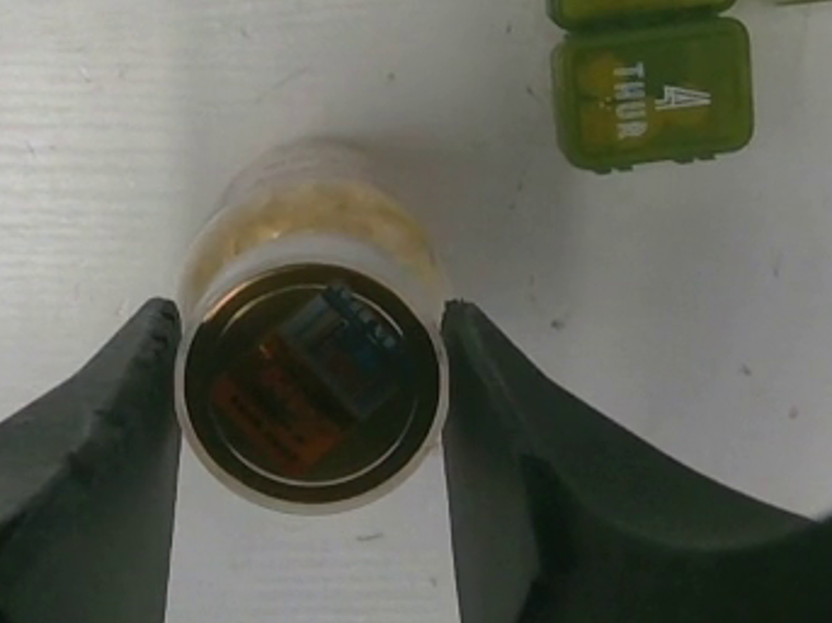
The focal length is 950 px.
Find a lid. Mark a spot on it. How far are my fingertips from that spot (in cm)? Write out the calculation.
Where the fingertips would meet: pixel (317, 322), depth: about 14.9 cm
Lid: pixel (665, 93), depth: about 19.6 cm
Ahead = object depth - fingertip depth = 19.6 - 14.9 = 4.7 cm
Right of the fingertips: about 7.2 cm
Down from the fingertips: about -4.2 cm
Distance = sqrt(ahead^2 + right^2 + down^2) = sqrt(4.7^2 + 7.2^2 + (-4.2)^2) = 9.6 cm
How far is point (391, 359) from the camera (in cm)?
13.4
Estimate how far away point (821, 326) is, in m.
0.228
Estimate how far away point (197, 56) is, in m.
0.224
